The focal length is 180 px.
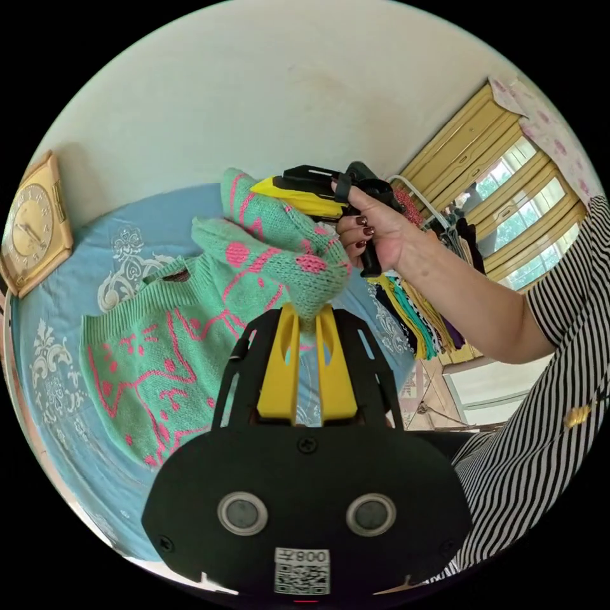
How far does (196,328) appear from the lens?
31.9 centimetres

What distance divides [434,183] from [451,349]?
4.567ft

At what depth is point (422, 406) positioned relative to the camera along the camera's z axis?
1.404m

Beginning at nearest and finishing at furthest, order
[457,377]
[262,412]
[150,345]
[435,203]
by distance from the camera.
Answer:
[262,412]
[150,345]
[435,203]
[457,377]

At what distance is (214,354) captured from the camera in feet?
1.018

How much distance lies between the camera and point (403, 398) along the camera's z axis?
136.2 cm

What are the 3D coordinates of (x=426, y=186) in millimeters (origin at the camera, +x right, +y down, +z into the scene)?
(1007, -1046, 1093)

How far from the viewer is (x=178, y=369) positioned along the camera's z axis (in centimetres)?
27.1

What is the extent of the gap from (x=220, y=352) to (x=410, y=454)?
0.346 meters

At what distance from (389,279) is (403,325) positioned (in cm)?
19.5

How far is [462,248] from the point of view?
61.5 cm

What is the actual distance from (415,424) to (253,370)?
76.83 inches

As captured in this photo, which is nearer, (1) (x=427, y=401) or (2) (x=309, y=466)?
(2) (x=309, y=466)

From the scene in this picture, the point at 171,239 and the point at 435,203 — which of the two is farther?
the point at 435,203

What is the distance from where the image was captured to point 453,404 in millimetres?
1701

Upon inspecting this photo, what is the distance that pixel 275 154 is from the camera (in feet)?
1.917

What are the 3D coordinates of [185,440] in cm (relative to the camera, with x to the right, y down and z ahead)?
(-22.4, 23.9, 22.8)

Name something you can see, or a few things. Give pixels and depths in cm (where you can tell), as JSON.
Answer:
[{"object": "green knit jacket", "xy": [159, 355], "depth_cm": 26.4}, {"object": "wall clock", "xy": [32, 231]}, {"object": "blue patterned bedcover", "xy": [58, 355]}]
